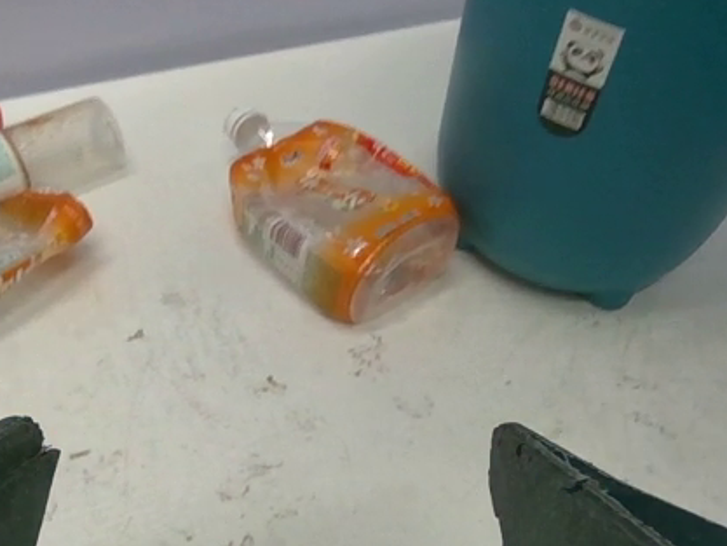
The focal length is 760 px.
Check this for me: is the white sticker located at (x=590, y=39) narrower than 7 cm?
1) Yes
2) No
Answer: 1
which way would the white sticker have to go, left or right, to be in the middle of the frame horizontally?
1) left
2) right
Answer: 1
